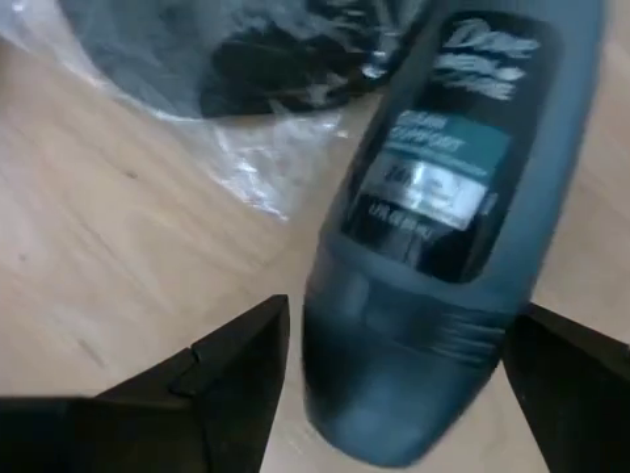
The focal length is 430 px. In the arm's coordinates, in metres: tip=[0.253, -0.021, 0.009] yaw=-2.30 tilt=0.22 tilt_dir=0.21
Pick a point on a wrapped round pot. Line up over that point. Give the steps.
Wrapped round pot: at (257, 54)
Spot straight below the gripper: (389, 311)
Gap right in the picture ≈ -0.036 m
Gap up in the picture ≈ 0.064 m
Picture right, in the arm's axes = (cos(yaw), sin(yaw)) = (cos(-2.30), sin(-2.30)) = (-0.666, -0.746)
Picture up, in the arm's axes = (-sin(yaw), cos(yaw)) = (0.746, -0.666)
Move = gap right × picture right + gap up × picture up = -0.036 × (-0.666, -0.746) + 0.064 × (0.746, -0.666) = (0.072, -0.016) m
Target = tip + move = (0.253, -0.021) + (0.072, -0.016) = (0.325, -0.037) m
Length of the move = √(0.072² + (-0.016)²) = 0.074 m
Lined up before moving (within 0.02 m)? 0.074 ≥ 0.02, so no
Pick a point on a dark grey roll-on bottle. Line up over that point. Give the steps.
Dark grey roll-on bottle: at (440, 237)
Spot straight below the gripper: (389, 311)
Gap right in the picture ≈ 0.011 m
Gap up in the picture ≈ 0.027 m
Picture right, in the arm's axes = (cos(yaw), sin(yaw)) = (cos(-2.30), sin(-2.30)) = (-0.666, -0.746)
Picture up, in the arm's axes = (-sin(yaw), cos(yaw)) = (0.746, -0.666)
Move = gap right × picture right + gap up × picture up = 0.011 × (-0.666, -0.746) + 0.027 × (0.746, -0.666) = (0.013, -0.026) m
Target = tip + move = (0.253, -0.021) + (0.013, -0.026) = (0.266, -0.047) m
Length of the move = √(0.013² + (-0.026)²) = 0.029 m
Lined up before moving (within 0.02 m)? 0.029 ≥ 0.02, so no
